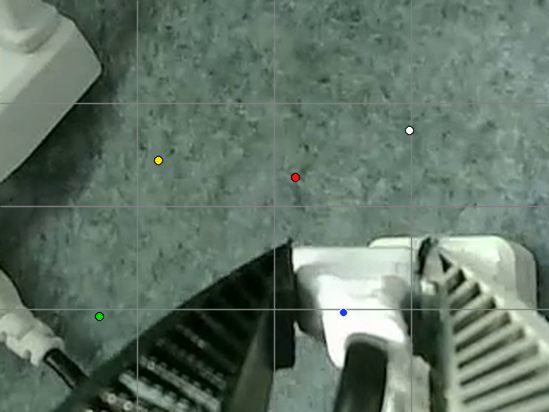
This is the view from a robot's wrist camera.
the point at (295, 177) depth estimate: 7.0 in
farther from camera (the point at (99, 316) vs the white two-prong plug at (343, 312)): the point at (99, 316)
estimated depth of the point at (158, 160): 7.7 in
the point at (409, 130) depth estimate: 6.6 in
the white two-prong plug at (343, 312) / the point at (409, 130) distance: 2.3 in
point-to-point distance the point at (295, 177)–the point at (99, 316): 2.4 in
